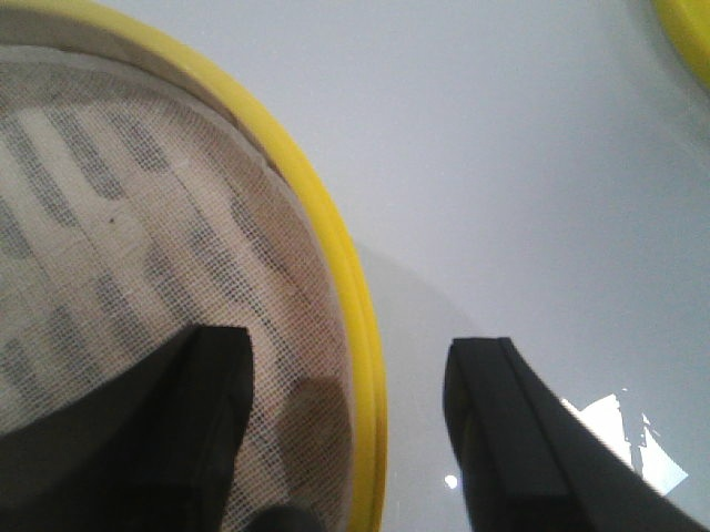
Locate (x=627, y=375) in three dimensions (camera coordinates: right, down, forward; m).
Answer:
(0.118, 0.058, 0.238)

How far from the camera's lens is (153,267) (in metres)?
0.208

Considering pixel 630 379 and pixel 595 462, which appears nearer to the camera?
pixel 595 462

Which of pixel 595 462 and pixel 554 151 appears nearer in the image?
pixel 595 462

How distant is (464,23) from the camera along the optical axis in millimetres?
278

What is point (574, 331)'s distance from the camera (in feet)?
0.796

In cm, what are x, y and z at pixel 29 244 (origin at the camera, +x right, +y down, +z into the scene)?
(-12.4, 0.1, 20.9)

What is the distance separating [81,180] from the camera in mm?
214

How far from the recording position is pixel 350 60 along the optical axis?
274mm

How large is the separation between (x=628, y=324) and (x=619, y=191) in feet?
0.204

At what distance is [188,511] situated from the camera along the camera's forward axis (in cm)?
7.0

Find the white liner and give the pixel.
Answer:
[121, 244]

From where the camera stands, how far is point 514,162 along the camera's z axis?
261mm

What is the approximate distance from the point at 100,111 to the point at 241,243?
7.6 cm

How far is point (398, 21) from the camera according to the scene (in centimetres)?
27.9

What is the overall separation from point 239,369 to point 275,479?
0.339ft

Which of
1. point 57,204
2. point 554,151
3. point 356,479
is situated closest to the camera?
point 356,479

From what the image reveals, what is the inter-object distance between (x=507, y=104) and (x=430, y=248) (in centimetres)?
8.2
